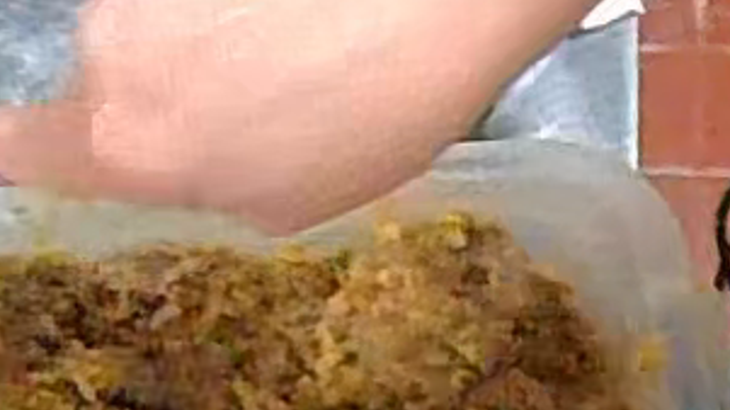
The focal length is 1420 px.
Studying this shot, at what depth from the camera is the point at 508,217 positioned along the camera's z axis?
43.6 centimetres

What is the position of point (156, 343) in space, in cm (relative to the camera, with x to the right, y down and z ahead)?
(-6.6, 4.3, 44.6)

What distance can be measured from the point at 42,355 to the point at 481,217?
14.2cm

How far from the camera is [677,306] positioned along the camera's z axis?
419 mm

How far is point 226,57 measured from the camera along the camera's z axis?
29.8cm

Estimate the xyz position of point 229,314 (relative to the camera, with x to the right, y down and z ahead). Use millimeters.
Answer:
(-44, 35, 454)

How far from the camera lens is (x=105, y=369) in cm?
43.8

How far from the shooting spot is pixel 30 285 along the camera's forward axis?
44.5cm

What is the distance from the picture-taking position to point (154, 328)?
448 millimetres

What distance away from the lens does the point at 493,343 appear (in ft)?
1.383

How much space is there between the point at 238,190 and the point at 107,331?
0.155m

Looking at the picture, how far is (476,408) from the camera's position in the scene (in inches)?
17.09

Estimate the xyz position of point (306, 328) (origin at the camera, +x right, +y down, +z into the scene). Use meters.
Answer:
(-0.019, 0.040, 0.457)

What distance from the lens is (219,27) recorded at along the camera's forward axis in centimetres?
29.9

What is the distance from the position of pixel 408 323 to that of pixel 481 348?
23 mm
